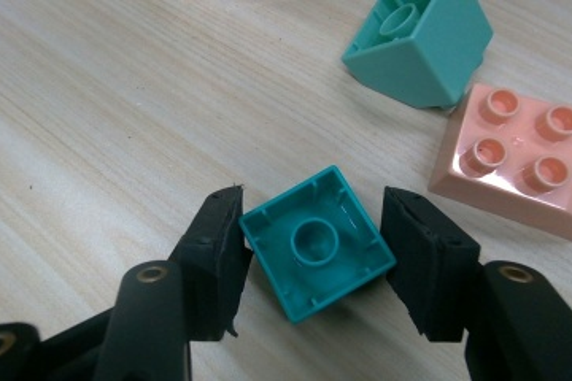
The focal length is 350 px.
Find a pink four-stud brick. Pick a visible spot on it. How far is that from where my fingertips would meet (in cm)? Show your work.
Where the fingertips would meet: at (310, 216), depth ≈ 11.2 cm
Pink four-stud brick: at (523, 159), depth ≈ 9.6 cm
Ahead = object depth - fingertip depth = 9.6 - 11.2 = -1.6 cm
Right of the fingertips ≈ 5.9 cm
Down from the fingertips ≈ -1.7 cm
Straight-line distance = √(ahead² + right² + down²) = √((-1.6)² + 5.9² + (-1.7)²) = 6.3 cm
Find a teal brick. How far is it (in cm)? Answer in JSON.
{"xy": [316, 243], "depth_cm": 9.0}
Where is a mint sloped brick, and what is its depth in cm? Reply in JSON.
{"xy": [415, 48], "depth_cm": 10.0}
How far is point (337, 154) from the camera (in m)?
0.12
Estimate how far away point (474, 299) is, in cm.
6.8
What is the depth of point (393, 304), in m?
0.11
